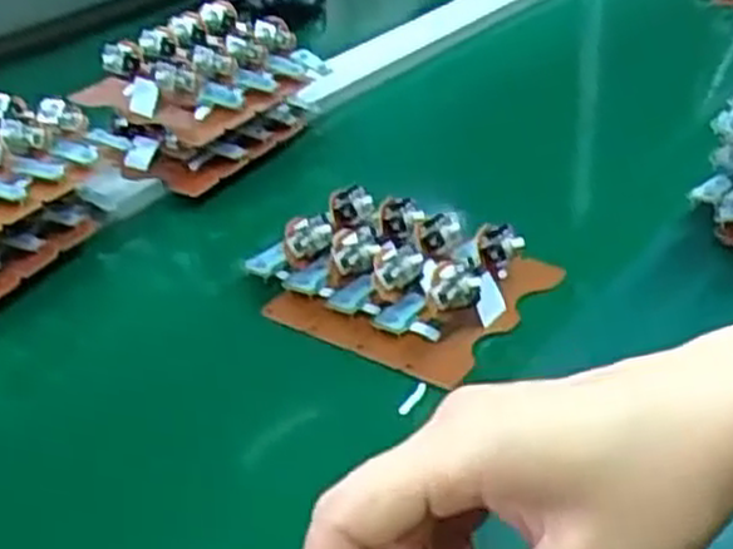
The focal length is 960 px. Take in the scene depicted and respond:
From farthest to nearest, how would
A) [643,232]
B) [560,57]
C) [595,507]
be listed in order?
[643,232], [560,57], [595,507]

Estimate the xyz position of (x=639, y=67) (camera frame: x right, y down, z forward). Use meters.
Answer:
(0.375, -0.285, 1.298)

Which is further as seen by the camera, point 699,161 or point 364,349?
point 699,161

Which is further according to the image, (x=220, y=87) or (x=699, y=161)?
(x=699, y=161)

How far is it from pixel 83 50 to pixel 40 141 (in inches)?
13.60

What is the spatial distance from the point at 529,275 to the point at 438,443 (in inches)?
11.19

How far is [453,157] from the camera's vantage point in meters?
1.192

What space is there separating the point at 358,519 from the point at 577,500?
0.058 m

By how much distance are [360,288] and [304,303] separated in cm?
3.4

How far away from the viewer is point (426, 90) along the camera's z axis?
92.7 cm

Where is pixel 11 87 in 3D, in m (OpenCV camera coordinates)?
(-0.321, -0.170, 0.880)

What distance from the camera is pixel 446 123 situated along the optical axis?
1066 mm

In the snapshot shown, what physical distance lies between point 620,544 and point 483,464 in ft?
0.134

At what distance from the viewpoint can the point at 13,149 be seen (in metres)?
0.560

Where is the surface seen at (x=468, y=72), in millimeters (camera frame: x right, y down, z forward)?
(103, -203, 956)

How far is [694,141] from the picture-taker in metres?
1.599

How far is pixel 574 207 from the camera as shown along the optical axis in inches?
61.48

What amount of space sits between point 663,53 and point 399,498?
1.180m

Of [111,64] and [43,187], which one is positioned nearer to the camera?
[43,187]

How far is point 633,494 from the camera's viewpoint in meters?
0.245

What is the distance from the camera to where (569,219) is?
1598 millimetres

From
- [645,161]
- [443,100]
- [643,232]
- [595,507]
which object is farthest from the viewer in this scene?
[643,232]

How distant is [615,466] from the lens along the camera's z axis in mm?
245
